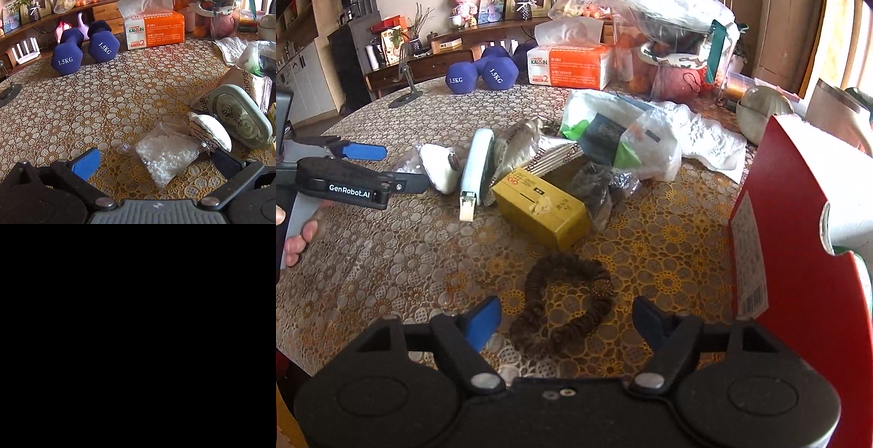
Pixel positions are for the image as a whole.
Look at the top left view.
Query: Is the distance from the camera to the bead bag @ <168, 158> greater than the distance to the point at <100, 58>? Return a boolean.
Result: false
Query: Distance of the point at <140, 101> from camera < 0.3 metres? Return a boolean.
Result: true
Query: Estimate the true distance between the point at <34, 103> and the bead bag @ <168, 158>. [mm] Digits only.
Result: 253
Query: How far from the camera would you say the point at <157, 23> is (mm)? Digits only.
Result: 340
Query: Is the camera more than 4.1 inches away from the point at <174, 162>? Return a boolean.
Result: true
